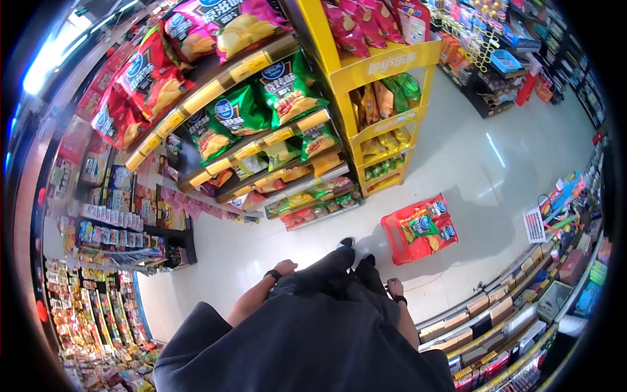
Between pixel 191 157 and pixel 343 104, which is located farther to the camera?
pixel 191 157

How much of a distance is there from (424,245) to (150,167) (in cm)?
125.6

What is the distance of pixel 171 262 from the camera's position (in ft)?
5.108

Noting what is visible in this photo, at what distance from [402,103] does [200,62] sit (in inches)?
26.34

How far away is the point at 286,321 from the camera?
0.259m

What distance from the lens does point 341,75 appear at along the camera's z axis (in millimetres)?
407

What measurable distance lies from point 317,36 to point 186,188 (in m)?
0.680

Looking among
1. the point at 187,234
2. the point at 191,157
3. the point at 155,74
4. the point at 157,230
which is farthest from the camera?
the point at 187,234

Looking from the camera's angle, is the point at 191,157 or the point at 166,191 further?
the point at 191,157

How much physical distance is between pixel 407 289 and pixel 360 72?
1.461 metres

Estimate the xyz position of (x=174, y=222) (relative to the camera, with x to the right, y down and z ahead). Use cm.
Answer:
(-141.9, 31.4, 171.3)

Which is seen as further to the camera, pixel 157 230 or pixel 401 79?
pixel 157 230

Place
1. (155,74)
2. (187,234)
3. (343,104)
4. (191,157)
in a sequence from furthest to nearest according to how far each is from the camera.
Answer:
(187,234) > (191,157) > (343,104) > (155,74)

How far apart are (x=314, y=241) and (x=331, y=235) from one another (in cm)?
18.2

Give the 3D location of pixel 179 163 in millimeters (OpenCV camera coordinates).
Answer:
(-533, -113, 679)

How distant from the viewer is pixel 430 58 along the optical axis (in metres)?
0.398

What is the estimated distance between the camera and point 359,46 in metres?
0.412

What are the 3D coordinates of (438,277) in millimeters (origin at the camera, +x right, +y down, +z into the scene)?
(1064, 721, 1316)

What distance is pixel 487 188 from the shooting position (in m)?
1.310

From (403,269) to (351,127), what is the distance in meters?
1.269

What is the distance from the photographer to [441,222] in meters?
0.865

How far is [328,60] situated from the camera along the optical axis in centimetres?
37.3

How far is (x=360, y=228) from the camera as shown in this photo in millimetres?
1501
